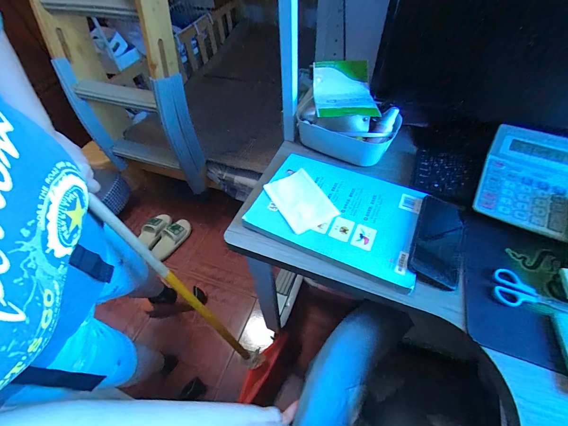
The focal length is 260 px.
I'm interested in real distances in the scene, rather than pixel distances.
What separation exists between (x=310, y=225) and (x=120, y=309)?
3.302ft

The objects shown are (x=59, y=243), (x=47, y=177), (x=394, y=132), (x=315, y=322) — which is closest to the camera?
(x=47, y=177)

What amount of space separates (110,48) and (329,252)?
1.369 meters

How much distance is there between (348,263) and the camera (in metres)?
0.415

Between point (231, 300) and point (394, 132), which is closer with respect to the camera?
point (394, 132)

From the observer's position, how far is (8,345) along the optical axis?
0.199m

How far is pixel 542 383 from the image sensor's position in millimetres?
322

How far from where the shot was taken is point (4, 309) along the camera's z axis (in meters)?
0.194

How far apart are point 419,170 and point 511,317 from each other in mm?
287

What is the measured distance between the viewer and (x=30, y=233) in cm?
22.3

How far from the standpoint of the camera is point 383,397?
60.0 cm

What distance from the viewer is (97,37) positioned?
1.134 metres

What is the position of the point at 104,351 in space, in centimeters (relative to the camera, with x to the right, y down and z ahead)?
(-37.5, 29.0, 55.3)

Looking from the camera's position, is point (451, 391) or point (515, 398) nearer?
point (515, 398)

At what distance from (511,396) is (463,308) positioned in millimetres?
105

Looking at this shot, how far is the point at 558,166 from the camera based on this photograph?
48.0cm

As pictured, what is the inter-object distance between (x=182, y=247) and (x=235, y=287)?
335 mm

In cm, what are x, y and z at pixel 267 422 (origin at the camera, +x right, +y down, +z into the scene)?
(-2.1, 26.9, 34.0)

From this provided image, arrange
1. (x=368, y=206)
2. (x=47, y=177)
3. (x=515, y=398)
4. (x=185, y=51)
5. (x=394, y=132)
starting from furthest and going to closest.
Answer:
(x=185, y=51) → (x=394, y=132) → (x=368, y=206) → (x=515, y=398) → (x=47, y=177)

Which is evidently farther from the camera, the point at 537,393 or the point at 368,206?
the point at 368,206

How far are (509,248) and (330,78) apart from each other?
45.0 cm

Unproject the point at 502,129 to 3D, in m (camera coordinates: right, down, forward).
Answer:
(0.416, -0.159, 0.503)

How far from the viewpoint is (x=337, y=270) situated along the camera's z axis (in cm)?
42.0
